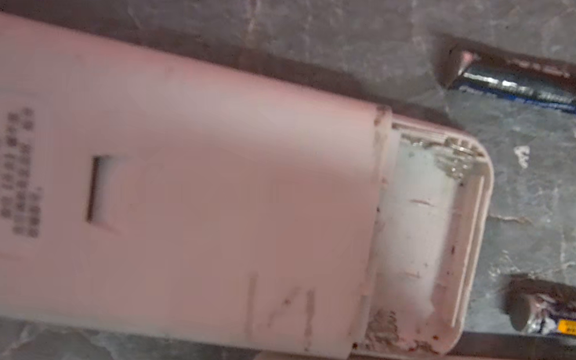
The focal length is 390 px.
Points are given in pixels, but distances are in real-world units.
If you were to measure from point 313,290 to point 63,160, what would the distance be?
52 millimetres

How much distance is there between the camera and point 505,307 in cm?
9.8

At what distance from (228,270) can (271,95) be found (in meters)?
0.03

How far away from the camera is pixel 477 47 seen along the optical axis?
98 millimetres

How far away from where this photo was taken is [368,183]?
0.08 metres

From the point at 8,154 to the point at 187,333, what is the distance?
1.74 inches

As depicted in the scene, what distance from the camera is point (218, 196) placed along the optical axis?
0.271ft

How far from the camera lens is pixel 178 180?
8.3cm

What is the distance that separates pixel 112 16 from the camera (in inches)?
3.91

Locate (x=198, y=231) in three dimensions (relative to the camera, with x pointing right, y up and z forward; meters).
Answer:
(-0.017, -0.010, 0.083)

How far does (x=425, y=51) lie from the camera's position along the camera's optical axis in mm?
98

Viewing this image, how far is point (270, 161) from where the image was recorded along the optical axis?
0.08m

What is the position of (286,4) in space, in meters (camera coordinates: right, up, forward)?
(0.001, 0.038, 0.099)

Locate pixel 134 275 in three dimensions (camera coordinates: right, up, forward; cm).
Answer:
(-2.9, -1.8, 8.3)

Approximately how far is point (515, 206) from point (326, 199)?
5.6cm

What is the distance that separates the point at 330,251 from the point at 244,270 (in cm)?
1.8

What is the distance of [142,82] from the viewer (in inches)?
3.29

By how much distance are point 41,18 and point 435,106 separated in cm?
8.9
